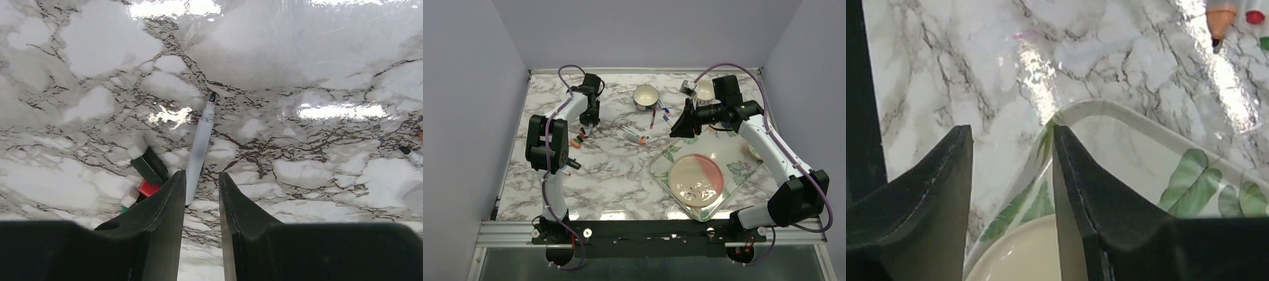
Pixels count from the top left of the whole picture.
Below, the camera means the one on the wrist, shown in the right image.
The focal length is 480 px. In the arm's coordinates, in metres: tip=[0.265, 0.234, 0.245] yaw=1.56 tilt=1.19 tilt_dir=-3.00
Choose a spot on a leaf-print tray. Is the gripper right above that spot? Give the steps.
Leaf-print tray: pixel (1187, 146)
Spot straight below the gripper: (1134, 185)
Error right in the picture ~ 0.041 m
Error up in the picture ~ 0.024 m
Picture right, in the arm's axes = (cos(yaw), sin(yaw)) = (cos(1.56), sin(1.56)) = (0.011, 1.000)
Picture up, in the arm's axes = (-sin(yaw), cos(yaw)) = (-1.000, 0.011)
Move = error right * picture right + error up * picture up = 0.041 * (0.011, 1.000) + 0.024 * (-1.000, 0.011) = (-0.024, 0.041) m
Goal = tip + move = (0.265, 0.234) + (-0.024, 0.041) = (0.241, 0.275) m
Distance to move = sqrt((-0.024)**2 + 0.041**2) = 0.048 m
Lined up (within 0.02 m)? 0.048 >= 0.02, so no
